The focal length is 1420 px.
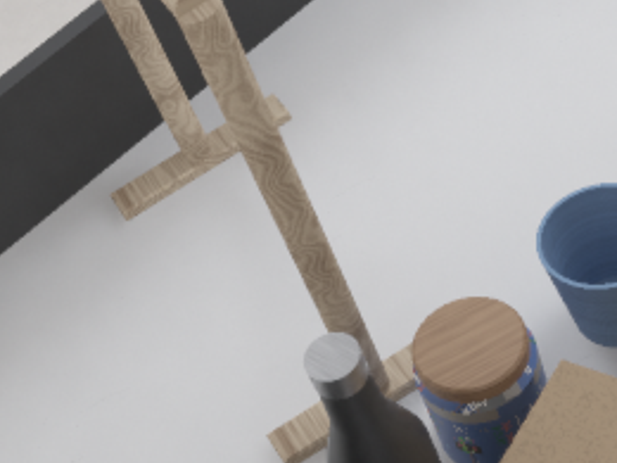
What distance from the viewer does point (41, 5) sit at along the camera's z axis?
2750 mm

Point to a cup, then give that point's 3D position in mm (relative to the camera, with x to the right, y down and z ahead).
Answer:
(603, 252), at (199, 15, 968)

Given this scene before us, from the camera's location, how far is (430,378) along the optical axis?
0.853 m

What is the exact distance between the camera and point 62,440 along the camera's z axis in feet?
3.399

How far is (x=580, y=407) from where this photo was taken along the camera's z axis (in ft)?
2.692

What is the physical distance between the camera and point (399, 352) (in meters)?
0.983

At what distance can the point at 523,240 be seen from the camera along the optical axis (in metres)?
1.029

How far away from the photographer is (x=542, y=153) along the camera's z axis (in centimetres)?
107.8

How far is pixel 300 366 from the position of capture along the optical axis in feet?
3.331
